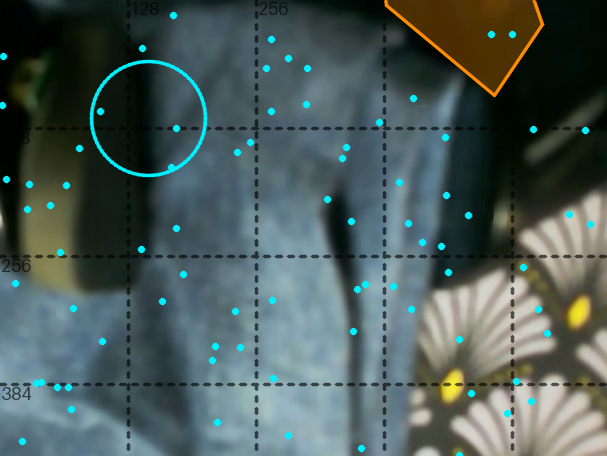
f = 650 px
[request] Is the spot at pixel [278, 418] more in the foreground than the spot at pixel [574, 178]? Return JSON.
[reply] {"result": false}
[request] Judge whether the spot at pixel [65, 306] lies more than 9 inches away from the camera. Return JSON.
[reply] {"result": false}
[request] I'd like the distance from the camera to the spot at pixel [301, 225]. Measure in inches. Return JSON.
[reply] {"result_in": 3.7}
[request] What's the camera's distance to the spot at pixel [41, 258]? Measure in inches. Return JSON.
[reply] {"result_in": 3.3}
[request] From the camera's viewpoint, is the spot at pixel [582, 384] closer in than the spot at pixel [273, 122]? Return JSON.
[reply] {"result": false}
